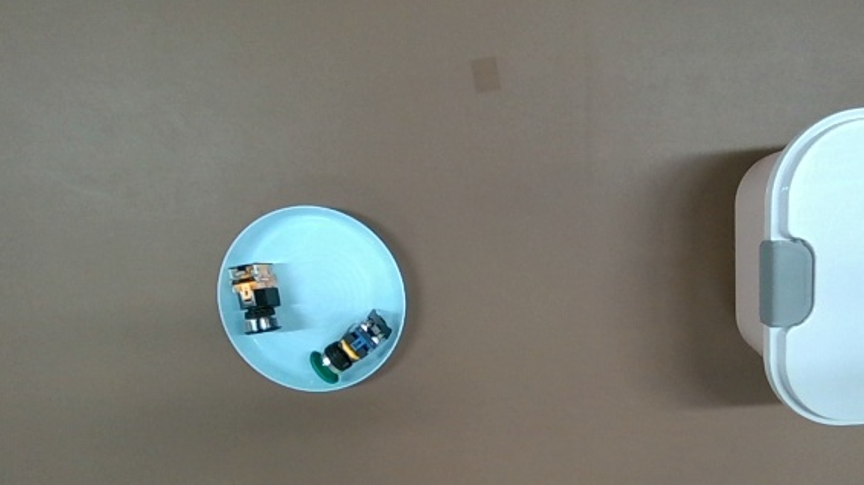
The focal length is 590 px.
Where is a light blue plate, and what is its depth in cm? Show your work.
Location: (335, 270)
Edges: (217, 299), (404, 299)
Apparent span = 404 - 217 = 187 px
True span ≈ 18.7 cm
Depth = focal length × true span / apparent span = 590 × 18.7 / 187 = 59.0 cm
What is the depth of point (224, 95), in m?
0.56
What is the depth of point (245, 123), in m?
0.56
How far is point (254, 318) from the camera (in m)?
0.57
